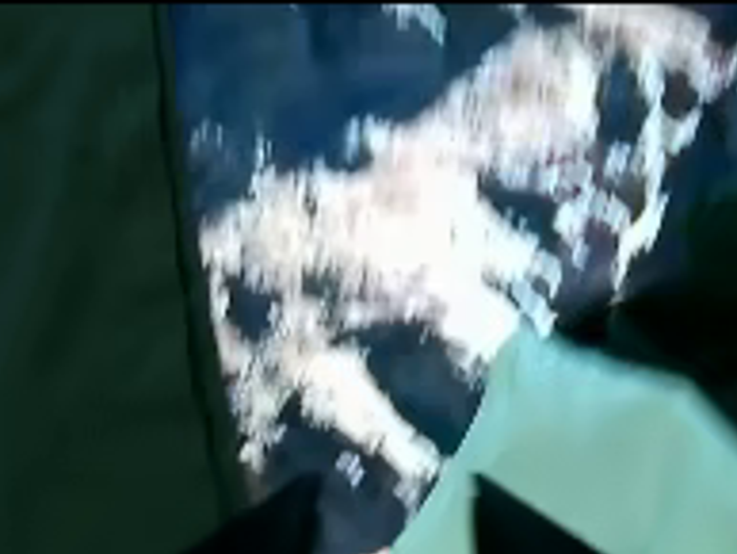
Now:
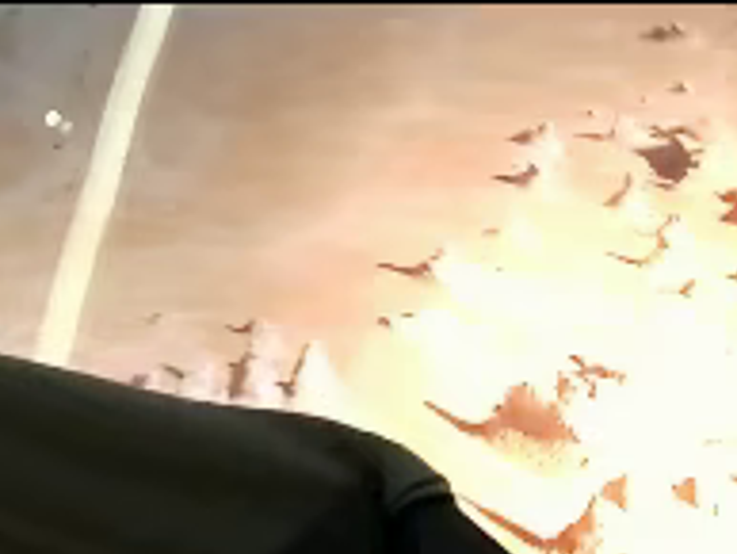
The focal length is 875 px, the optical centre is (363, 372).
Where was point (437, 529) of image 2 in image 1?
on the gripper
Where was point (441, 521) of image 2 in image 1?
on the gripper
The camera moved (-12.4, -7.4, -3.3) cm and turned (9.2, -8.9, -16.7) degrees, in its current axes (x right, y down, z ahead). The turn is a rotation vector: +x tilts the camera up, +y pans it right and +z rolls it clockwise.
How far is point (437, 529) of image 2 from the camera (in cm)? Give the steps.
Same point in image 1: it moves with the camera, so can't triangulate
Depth by eye ≈ 13.7 cm
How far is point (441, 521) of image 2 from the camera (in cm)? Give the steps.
Same point in image 1: it moves with the camera, so can't triangulate
Depth by eye ≈ 14.0 cm
